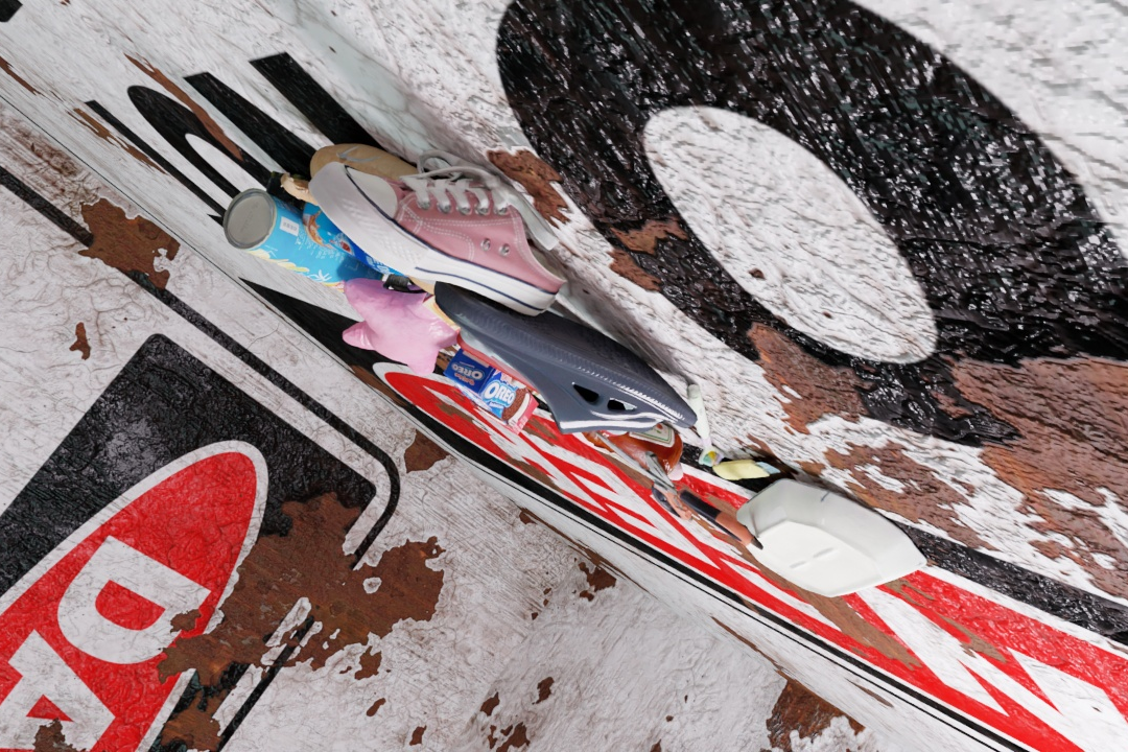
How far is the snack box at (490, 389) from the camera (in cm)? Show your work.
Edge pixels: (450, 359), (531, 415)
True size parallel to the image plane ≈ 12.4 cm
Size in pixels = √((531 - 450)² + (415 - 359)²) = 98 px
Focal length ≈ 960 px
Distance from the camera = focal length × true size / size in pixels = 960 × 12.4 / 98 = 121.5 cm
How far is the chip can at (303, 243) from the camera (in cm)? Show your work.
Edge pixels: (227, 208), (382, 273)
True size parallel to the image plane ≈ 19.5 cm
Size in pixels = √((382 - 227)² + (273 - 208)²) = 168 px
Distance from the camera = focal length × true size / size in pixels = 960 × 19.5 / 168 = 111.4 cm
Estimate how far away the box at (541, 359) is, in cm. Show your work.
Edge pixels: (441, 293), (645, 430)
True size parallel to the image plane ≈ 25.0 cm
Size in pixels = √((645 - 441)² + (430 - 293)²) = 246 px
Distance from the camera = focal length × true size / size in pixels = 960 × 25.0 / 246 = 97.6 cm
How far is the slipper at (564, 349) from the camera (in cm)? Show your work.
Edge pixels: (436, 283), (652, 426)
True size parallel to the image plane ≈ 23.0 cm
Size in pixels = √((652 - 436)² + (426 - 283)²) = 259 px
Distance from the camera = focal length × true size / size in pixels = 960 × 23.0 / 259 = 85.3 cm
